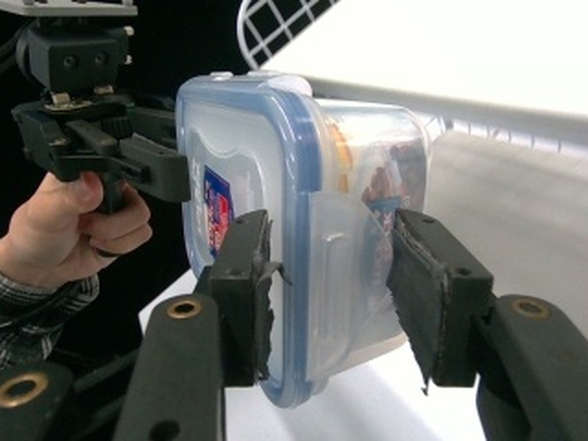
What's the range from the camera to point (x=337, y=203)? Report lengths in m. Roughly 0.095 meters
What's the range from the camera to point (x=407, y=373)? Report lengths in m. Roughly 0.307 meters
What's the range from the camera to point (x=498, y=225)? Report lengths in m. Roughly 0.331 meters
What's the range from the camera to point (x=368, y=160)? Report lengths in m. Roughly 0.100 meters
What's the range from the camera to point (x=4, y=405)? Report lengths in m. Roughly 0.050 meters
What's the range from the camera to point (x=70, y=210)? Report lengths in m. Roughly 0.230 meters
